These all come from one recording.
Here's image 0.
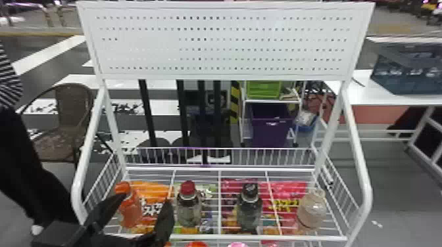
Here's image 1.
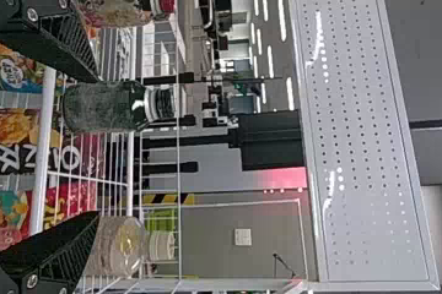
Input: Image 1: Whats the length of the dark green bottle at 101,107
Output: 133 millimeters
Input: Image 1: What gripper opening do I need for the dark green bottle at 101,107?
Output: 57 millimeters
